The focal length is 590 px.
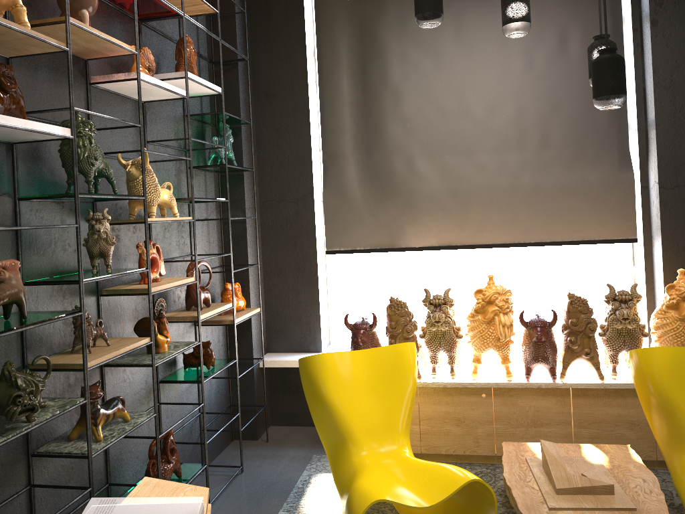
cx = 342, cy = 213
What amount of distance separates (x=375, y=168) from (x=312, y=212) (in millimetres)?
586

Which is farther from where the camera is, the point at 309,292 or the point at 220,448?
the point at 309,292

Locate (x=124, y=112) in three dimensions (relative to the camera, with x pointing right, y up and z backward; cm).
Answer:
(-115, 54, -312)

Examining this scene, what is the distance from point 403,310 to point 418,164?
115 centimetres

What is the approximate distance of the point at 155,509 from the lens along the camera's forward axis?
2006 millimetres

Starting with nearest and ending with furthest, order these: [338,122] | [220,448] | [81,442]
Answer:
[81,442], [220,448], [338,122]

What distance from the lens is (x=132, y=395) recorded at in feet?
10.0

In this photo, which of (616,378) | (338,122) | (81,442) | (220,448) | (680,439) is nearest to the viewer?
(81,442)

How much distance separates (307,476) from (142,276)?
64.8 inches

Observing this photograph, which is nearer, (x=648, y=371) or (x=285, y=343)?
(x=648, y=371)

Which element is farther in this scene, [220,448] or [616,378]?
[220,448]

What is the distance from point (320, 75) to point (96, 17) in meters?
1.87

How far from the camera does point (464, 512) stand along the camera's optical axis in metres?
2.75

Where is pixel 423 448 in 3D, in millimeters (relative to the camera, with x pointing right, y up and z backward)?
(510, -1472, -3713)

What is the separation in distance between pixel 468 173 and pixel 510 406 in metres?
1.60

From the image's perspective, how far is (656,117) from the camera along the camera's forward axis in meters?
3.79

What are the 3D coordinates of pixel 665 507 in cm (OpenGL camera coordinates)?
(134, -122, -246)

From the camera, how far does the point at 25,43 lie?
7.06ft

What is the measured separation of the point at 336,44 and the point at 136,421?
9.74ft

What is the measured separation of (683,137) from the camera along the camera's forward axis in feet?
12.3

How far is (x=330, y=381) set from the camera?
299 centimetres

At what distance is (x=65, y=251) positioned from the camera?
2600 millimetres

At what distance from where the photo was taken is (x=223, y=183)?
4.30 m
